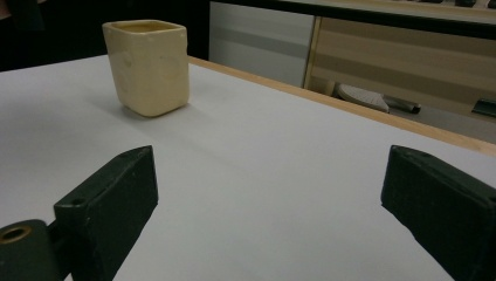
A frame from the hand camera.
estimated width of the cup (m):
0.097
